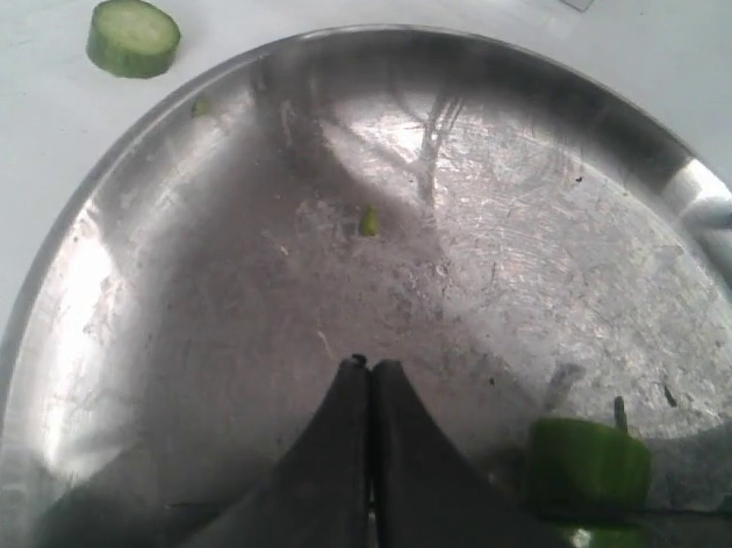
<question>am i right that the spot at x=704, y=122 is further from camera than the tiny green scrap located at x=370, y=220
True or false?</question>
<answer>true</answer>
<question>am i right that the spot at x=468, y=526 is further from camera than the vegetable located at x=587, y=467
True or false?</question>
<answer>false</answer>
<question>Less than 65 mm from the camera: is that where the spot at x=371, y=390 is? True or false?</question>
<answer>false</answer>
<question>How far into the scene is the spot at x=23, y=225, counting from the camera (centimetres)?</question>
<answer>Maybe 15.4 cm.</answer>
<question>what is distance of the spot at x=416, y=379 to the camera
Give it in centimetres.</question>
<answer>Somewhere near 16.5 cm.</answer>
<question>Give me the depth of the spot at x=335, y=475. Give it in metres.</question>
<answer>Roughly 0.076 m from the viewpoint.</answer>
